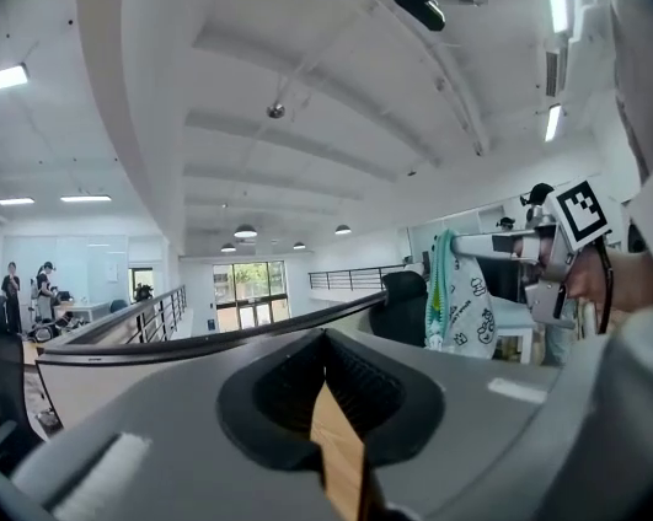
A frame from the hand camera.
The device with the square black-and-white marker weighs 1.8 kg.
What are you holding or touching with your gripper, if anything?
A tan strip shows between your black fingers, but it isn't clear whether you are holding it.
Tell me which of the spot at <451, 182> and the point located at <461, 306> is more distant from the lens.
the spot at <451, 182>
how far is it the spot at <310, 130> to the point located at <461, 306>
about 12.4 ft
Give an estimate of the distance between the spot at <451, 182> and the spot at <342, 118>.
about 11.6 ft
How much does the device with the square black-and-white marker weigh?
1.8 kg
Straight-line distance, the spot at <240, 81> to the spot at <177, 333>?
about 15.6 ft
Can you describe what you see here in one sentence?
A wide-angle view from a gripper with black fingers shows a bright white room with ceiling lights, railings and windows, people in the background on the left, and a hand by a device with a square black-and-white marker on the right.
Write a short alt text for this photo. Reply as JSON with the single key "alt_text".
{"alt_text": "Wide-angle view from a gripper in a bright white room, with a marker-tagged device and a teal and white patterned cloth-like item on the right"}
